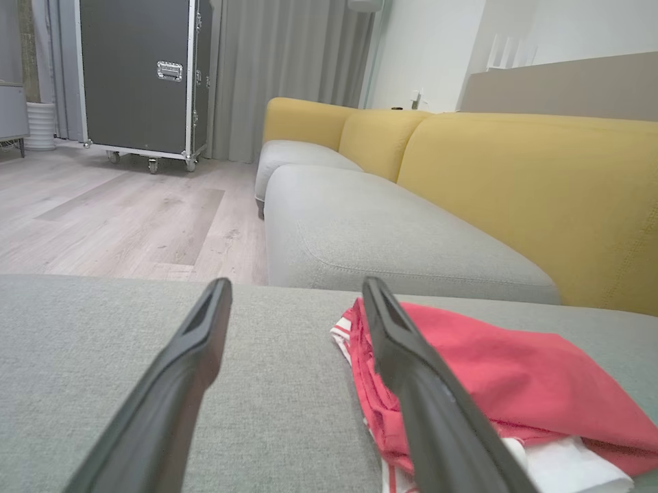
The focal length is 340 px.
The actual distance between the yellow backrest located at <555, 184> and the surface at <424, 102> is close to 153 centimetres.
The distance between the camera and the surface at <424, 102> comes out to 217 centimetres.
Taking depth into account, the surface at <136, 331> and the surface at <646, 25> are 177 centimetres apart.
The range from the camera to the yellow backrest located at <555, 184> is 83 centimetres.
